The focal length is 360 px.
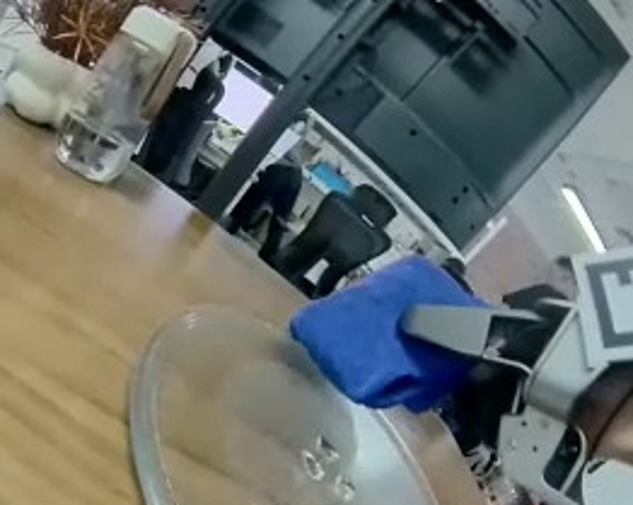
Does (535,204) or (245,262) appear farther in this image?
(535,204)

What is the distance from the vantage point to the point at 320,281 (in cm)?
232.1

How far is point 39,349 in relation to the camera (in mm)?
114

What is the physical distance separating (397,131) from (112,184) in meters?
0.56

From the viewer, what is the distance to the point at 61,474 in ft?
0.26

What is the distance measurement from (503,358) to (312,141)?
3.20m

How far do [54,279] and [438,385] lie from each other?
0.26 m

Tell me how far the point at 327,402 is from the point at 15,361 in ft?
0.68

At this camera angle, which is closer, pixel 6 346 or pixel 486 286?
pixel 6 346

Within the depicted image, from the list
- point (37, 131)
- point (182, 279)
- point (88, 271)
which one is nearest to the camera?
point (88, 271)

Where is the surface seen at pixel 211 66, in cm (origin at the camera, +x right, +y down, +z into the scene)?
(-41.3, -84.1, 160.7)

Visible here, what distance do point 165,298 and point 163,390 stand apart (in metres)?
0.10

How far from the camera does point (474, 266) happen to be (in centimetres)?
372.7

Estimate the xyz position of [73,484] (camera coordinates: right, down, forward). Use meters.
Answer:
(-0.073, 0.067, 0.078)

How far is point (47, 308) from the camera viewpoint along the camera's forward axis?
0.447 feet

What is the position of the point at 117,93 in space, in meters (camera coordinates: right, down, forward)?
(-0.160, -0.149, 0.296)

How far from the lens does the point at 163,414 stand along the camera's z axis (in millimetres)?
131

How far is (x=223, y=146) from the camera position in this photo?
2.42 m

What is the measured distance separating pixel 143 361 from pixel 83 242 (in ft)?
0.35

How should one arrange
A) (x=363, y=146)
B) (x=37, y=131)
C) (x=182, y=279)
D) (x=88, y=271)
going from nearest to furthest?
(x=88, y=271) → (x=182, y=279) → (x=37, y=131) → (x=363, y=146)

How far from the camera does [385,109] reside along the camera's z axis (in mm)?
746

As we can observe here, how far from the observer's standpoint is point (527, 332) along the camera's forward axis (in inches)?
8.84

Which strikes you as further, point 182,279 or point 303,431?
point 182,279
